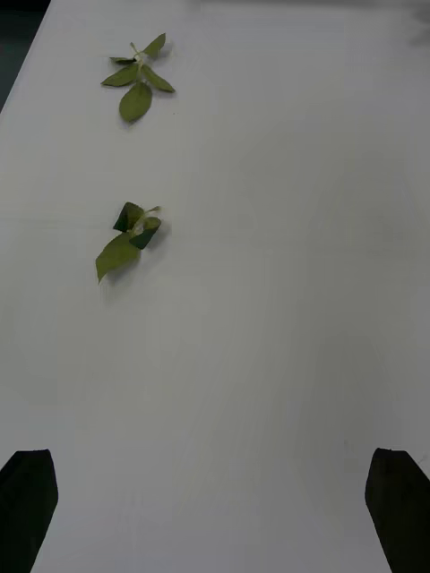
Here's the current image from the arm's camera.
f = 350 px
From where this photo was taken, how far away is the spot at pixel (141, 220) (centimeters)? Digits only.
40.1
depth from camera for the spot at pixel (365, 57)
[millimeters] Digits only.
499
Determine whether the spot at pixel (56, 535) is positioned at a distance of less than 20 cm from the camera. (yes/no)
No
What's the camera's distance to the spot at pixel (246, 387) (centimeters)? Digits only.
34.5
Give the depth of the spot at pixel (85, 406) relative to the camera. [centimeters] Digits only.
34.6
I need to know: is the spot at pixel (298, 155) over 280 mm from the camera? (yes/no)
Yes
